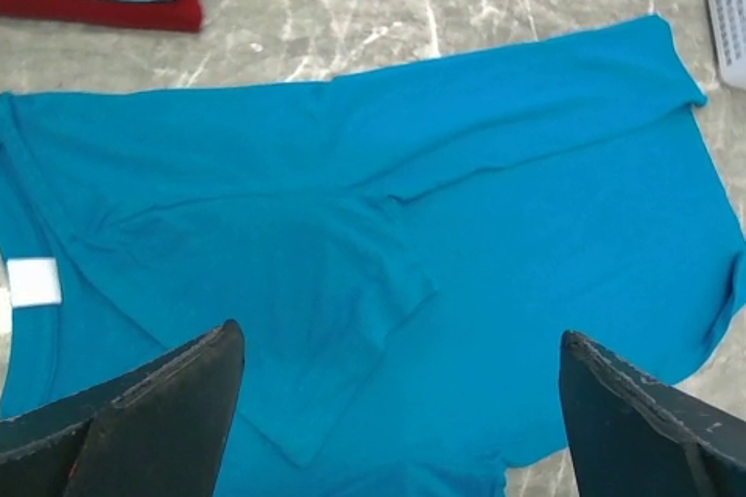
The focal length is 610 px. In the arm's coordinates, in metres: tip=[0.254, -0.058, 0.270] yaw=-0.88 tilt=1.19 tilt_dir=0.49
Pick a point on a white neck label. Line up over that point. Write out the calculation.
White neck label: pixel (31, 278)
Where the gripper would land: (225, 395)
Offset right in the picture ≈ -0.111 m
Offset up in the picture ≈ 0.058 m
Picture right, in the arm's axes = (cos(yaw), sin(yaw)) = (cos(-0.88), sin(-0.88)) = (0.637, -0.771)
Picture up, in the arm's axes = (-sin(yaw), cos(yaw)) = (0.771, 0.637)
Move = offset right * picture right + offset up * picture up = -0.111 * (0.637, -0.771) + 0.058 * (0.771, 0.637) = (-0.026, 0.123) m
New position = tip + move = (0.254, -0.058) + (-0.026, 0.123) = (0.228, 0.065) m
Distance to move = sqrt((-0.026)^2 + 0.123^2) = 0.126 m
Lined up to begin with (within 0.02 m)? 0.126 >= 0.02, so no
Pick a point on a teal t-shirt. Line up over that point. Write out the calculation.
Teal t-shirt: pixel (402, 228)
Where the gripper would land: (225, 395)
Offset right in the picture ≈ 0.112 m
Offset up in the picture ≈ 0.125 m
Picture right, in the arm's axes = (cos(yaw), sin(yaw)) = (cos(-0.88), sin(-0.88)) = (0.637, -0.771)
Picture up, in the arm's axes = (-sin(yaw), cos(yaw)) = (0.771, 0.637)
Move = offset right * picture right + offset up * picture up = 0.112 * (0.637, -0.771) + 0.125 * (0.771, 0.637) = (0.168, -0.007) m
New position = tip + move = (0.254, -0.058) + (0.168, -0.007) = (0.422, -0.065) m
Distance to move = sqrt(0.168^2 + (-0.007)^2) = 0.168 m
Lined up to begin with (within 0.02 m)? 0.168 >= 0.02, so no
